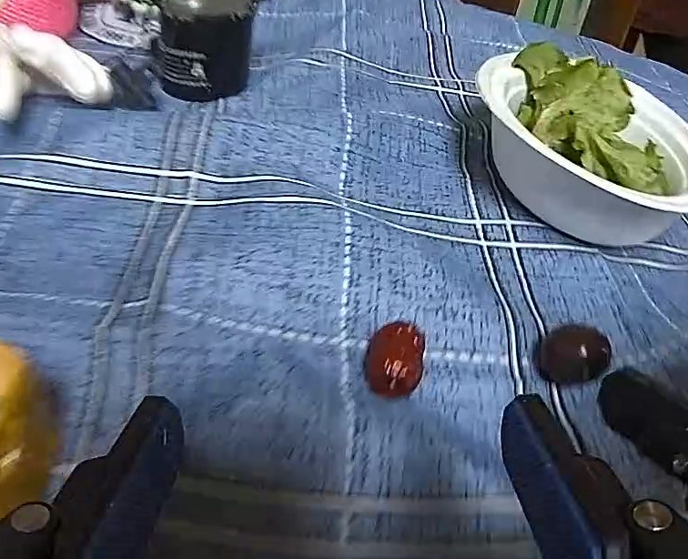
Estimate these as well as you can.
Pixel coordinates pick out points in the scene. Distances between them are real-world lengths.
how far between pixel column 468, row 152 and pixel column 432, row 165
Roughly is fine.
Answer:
3 cm
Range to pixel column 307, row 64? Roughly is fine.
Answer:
35 cm
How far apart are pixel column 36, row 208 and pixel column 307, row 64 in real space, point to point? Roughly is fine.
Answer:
20 cm
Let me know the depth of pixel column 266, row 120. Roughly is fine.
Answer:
29 cm
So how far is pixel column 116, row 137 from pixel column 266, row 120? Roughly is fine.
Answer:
8 cm
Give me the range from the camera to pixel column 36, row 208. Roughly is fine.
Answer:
23 cm
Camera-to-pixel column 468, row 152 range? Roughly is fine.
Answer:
31 cm
